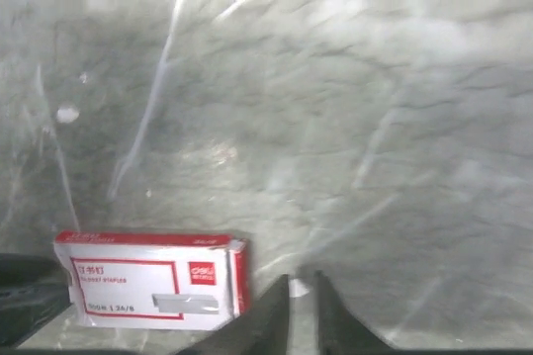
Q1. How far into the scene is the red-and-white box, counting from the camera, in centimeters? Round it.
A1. That's 15 centimeters.

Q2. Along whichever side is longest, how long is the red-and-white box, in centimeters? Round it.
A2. Roughly 7 centimeters.

